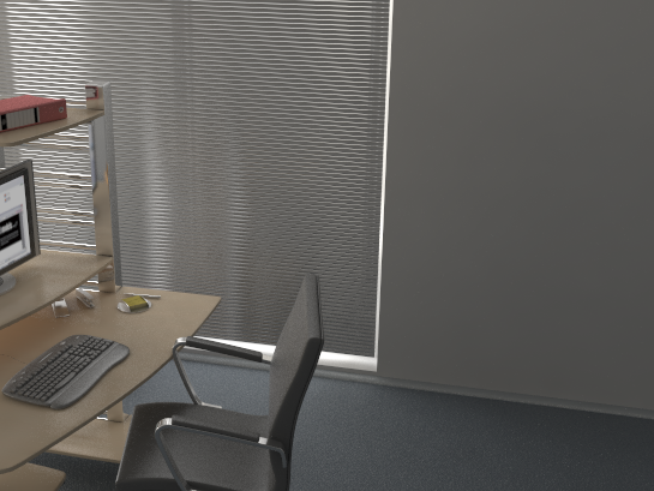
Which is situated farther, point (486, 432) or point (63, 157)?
point (63, 157)

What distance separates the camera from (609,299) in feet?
15.3

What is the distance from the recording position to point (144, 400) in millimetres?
4818

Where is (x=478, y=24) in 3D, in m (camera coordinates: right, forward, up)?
(0.60, 4.36, 0.89)

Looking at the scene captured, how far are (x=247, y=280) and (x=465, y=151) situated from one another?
1221 mm

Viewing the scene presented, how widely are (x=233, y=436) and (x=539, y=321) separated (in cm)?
200

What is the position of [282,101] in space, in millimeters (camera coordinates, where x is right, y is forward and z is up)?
(-198, 4711, 636)

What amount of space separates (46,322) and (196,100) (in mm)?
1375

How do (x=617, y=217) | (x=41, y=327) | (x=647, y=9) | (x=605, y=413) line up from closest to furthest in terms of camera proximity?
(x=41, y=327)
(x=647, y=9)
(x=617, y=217)
(x=605, y=413)

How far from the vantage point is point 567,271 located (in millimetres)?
4668

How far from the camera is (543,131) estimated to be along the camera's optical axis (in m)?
4.47

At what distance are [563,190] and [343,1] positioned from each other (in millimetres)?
1211

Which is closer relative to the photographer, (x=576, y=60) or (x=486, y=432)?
(x=576, y=60)

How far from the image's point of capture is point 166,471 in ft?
11.0

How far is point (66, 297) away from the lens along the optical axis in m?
4.11

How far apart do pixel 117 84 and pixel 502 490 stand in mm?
2443

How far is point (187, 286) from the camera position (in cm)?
514

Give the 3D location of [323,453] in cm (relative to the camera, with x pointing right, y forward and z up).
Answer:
(-2, 447, -87)

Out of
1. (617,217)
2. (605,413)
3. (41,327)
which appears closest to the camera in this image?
(41,327)

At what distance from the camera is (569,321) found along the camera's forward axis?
15.6 feet

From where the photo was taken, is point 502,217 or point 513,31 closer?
point 513,31

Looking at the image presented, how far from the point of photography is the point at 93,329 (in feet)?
12.6

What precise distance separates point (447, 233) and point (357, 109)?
0.67 metres
